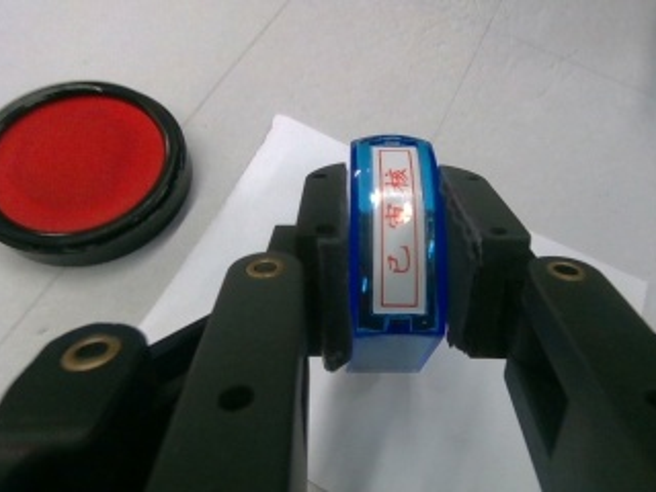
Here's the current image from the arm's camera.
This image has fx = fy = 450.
The blue translucent plastic stamp at 394,251 and pixel 269,343: which is further from the camera?
the blue translucent plastic stamp at 394,251
How much is the distance from pixel 269,343 to the blue translucent plastic stamp at 394,251?
0.045 metres
Pixel 9,345 vs pixel 415,189, which is nearer the lens?
pixel 415,189
Pixel 329,101 is less than 0.32 metres from camera, true? Answer yes or no.
yes
Say how much deeper pixel 42,267 sits than pixel 378,269.
0.053 metres
Please report the distance between the lens and pixel 454,244.
0.096 metres
